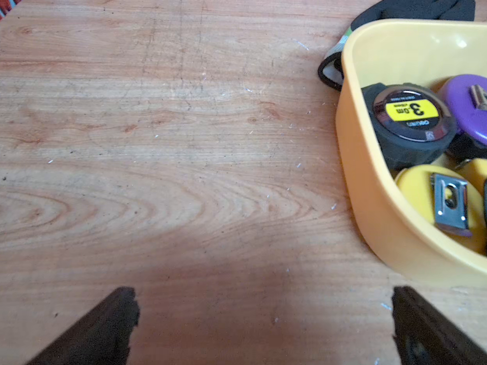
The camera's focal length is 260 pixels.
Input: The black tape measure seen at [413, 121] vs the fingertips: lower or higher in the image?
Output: higher
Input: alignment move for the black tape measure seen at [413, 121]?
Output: right: 10.2 centimeters, then up: 2.8 centimeters
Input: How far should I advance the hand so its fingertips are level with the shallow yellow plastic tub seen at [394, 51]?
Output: ~15.0 centimeters
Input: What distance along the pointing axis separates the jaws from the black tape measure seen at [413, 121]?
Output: ~9.9 centimeters
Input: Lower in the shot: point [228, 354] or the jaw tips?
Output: point [228, 354]
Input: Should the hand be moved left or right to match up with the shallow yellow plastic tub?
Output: right
